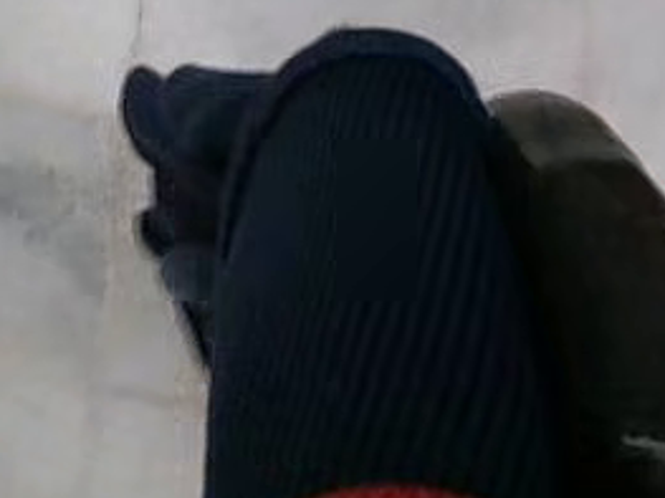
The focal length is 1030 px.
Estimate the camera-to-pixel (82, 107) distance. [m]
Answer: 0.711
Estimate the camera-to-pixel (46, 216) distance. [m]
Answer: 0.696
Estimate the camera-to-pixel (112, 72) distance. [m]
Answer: 0.717
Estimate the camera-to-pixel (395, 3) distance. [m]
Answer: 0.741
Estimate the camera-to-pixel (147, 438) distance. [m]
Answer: 0.673
